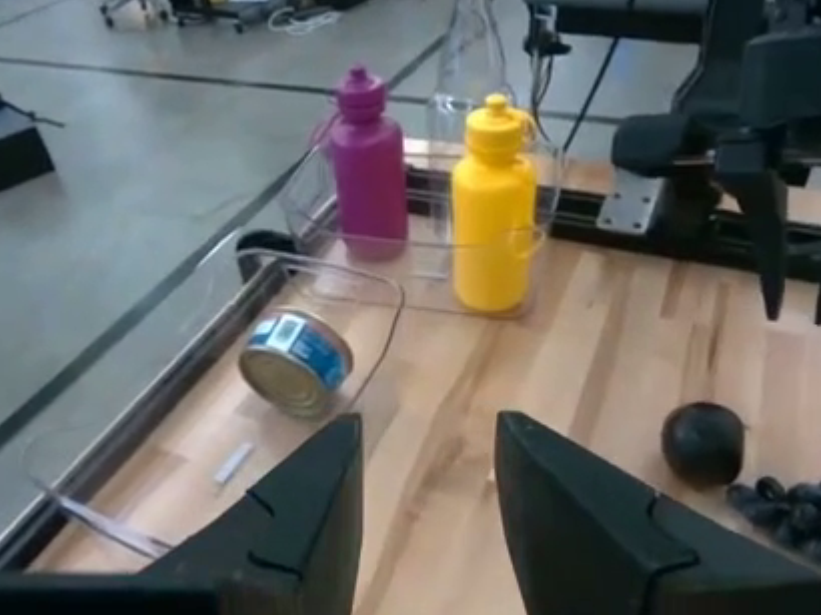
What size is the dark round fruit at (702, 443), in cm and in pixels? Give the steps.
Actual size ≈ 5.7 cm
Edges: (702, 403), (702, 487)
Apparent size = 487 - 403 = 84 px
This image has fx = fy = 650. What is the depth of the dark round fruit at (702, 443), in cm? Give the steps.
Distance = focal length · actual size / apparent size = 650 · 5.7 / 84 = 44.1 cm
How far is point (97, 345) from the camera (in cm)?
199.8
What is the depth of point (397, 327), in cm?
61.4
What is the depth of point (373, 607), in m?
0.411
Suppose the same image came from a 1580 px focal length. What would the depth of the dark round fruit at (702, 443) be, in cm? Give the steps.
Distance = focal length · actual size / apparent size = 1580 · 5.7 / 84 = 107.2 cm
